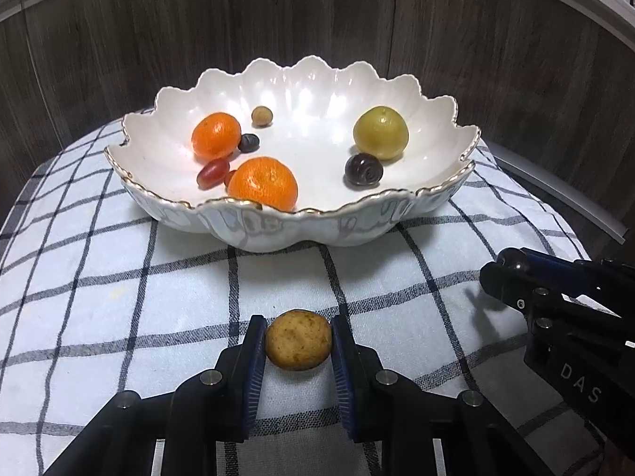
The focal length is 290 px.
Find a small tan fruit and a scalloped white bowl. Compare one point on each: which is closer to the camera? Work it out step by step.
Small tan fruit: at (300, 338), depth ~ 10.3 cm
Scalloped white bowl: at (315, 103), depth ~ 29.4 cm
Comparison: 10.3 < 29.4
Answer: small tan fruit
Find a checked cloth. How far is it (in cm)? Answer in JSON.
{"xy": [96, 300], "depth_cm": 15.7}
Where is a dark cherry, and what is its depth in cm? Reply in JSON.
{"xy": [362, 168], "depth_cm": 20.2}
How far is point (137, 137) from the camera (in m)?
0.200
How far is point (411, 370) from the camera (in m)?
0.129
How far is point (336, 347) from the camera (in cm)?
10.0
